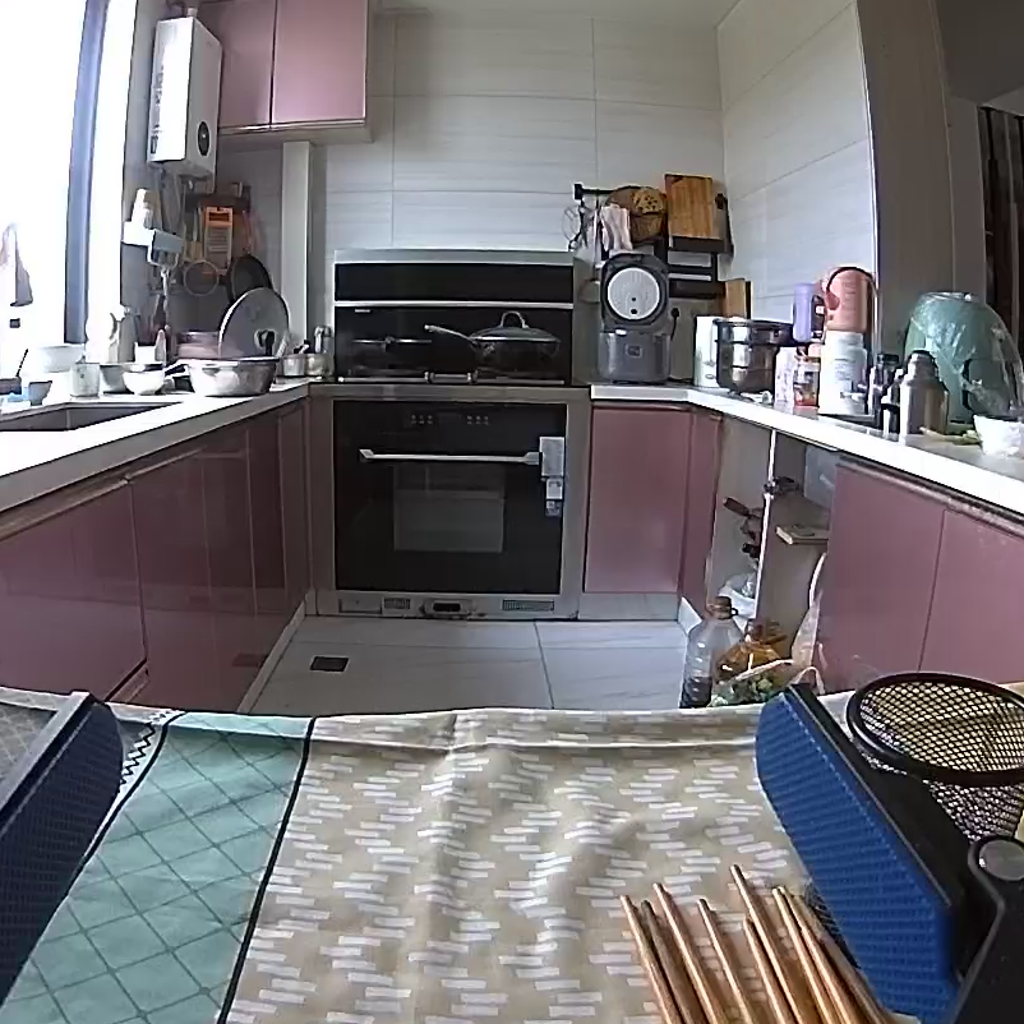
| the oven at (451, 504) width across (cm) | 89 |
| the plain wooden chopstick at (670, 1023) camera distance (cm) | 22 |
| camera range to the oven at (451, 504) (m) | 2.55 |
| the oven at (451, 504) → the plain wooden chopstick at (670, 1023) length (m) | 2.34 |
